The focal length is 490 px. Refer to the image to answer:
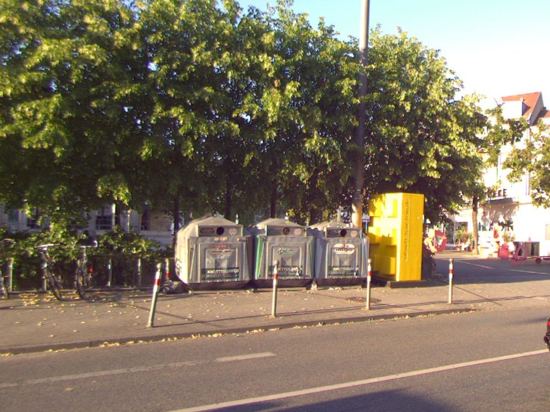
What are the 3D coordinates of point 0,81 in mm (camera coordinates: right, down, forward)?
(-5247, -2290, 10399)

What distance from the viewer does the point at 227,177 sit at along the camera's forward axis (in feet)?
45.0

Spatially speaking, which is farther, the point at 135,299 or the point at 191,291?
the point at 191,291

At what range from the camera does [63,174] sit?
37.6 feet

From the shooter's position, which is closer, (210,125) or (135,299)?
(135,299)

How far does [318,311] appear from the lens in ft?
28.9

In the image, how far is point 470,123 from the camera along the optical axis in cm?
1420

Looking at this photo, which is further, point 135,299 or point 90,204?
point 90,204

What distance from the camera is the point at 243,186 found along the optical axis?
13.1 metres

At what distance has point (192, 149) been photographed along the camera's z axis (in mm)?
11887

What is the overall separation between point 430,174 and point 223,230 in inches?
260

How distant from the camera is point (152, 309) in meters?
8.76

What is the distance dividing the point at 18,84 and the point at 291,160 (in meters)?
5.82

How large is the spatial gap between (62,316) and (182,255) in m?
2.95

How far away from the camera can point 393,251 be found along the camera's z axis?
12813 mm

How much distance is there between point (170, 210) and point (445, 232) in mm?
39792

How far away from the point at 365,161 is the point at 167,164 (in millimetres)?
5408

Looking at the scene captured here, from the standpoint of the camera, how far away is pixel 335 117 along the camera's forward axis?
12.9 metres

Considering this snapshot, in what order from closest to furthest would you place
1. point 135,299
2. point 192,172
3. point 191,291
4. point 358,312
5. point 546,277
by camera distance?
point 546,277, point 358,312, point 135,299, point 191,291, point 192,172

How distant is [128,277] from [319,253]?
451 cm

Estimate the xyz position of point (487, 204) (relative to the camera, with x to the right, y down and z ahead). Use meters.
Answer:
(16.94, -0.18, 37.33)

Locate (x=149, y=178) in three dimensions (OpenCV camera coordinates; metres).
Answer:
(-2.87, -0.61, 11.99)

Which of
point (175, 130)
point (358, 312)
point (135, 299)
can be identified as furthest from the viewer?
point (175, 130)
